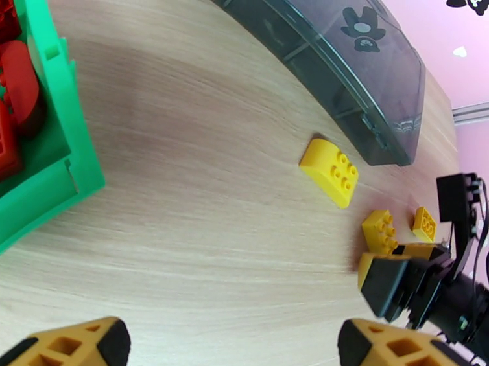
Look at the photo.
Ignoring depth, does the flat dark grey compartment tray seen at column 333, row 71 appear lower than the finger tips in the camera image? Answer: No.
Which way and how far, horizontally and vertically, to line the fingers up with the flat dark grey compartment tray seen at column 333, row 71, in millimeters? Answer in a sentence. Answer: Correction is 79 mm to the right and 90 mm up.
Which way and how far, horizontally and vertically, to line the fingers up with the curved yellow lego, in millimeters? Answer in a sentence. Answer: Correction is 78 mm to the right and 8 mm up.
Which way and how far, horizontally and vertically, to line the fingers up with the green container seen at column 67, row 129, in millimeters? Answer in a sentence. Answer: Correction is 71 mm to the left and 67 mm up.
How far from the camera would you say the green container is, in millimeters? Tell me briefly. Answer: 94 mm from the camera.
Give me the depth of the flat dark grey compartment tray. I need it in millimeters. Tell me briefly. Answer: Estimated at 188 mm.
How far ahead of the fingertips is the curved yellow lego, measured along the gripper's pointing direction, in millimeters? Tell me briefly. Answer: Close to 143 mm.
